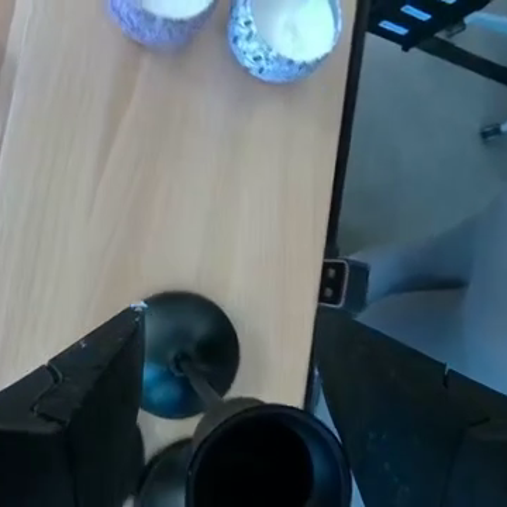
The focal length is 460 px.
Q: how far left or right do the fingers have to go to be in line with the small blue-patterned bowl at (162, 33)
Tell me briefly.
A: I'd say 24 millimetres to the left.
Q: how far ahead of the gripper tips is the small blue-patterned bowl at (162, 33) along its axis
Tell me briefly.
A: That'd be 169 millimetres.
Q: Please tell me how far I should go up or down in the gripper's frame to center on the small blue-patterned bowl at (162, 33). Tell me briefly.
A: I'd say 85 millimetres up.
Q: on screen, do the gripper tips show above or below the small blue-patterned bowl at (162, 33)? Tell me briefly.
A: The gripper tips appear below the small blue-patterned bowl at (162, 33) in the picture.
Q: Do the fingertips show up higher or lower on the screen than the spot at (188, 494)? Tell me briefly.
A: The fingertips are higher in the frame.
